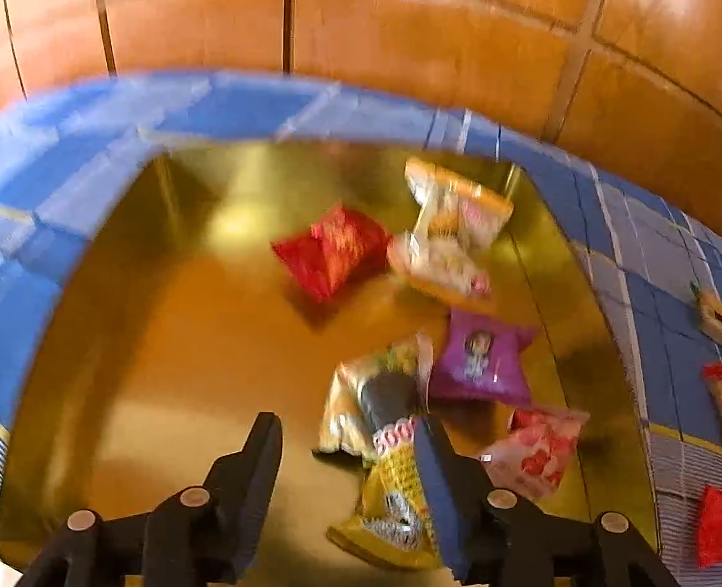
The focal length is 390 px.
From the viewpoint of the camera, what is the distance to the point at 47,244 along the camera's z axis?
24.6 centimetres

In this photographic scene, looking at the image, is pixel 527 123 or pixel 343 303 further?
pixel 527 123

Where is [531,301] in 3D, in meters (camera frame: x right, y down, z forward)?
(0.114, 0.004, 0.246)

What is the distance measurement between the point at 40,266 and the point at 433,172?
0.303 meters

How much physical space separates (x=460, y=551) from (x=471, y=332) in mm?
133

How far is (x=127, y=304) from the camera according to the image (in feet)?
0.713

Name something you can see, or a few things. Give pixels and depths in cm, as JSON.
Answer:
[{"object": "gold tray", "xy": [107, 385], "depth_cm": 18.0}, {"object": "yellow-and-silver packet", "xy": [381, 448], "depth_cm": 14.4}]

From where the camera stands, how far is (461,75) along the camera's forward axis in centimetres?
44.3

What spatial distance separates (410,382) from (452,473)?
0.081m

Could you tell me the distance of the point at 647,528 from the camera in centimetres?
10.7

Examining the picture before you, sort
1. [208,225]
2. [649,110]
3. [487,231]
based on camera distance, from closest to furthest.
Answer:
1. [487,231]
2. [208,225]
3. [649,110]

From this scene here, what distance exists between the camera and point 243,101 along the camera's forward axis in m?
0.420

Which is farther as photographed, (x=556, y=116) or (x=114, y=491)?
(x=556, y=116)

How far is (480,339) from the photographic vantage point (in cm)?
18.5

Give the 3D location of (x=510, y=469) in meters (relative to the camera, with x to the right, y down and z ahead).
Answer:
(0.067, 0.077, 0.152)

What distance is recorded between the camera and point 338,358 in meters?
0.209

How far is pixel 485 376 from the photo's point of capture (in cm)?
17.6

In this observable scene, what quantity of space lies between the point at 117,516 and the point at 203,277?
0.154m
